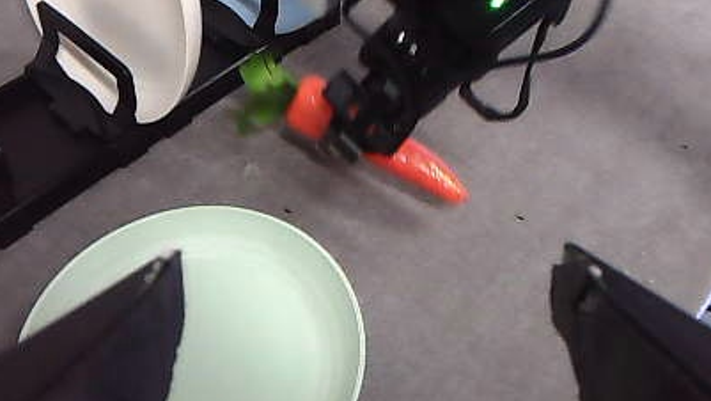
Query: Is the carrot seen at 422,169 leftwards compared to the claw?
Result: No.
Query: how much further forward from the gripper tips to the carrot seen at 422,169
Use m. Round it.
Result: About 0.40 metres.
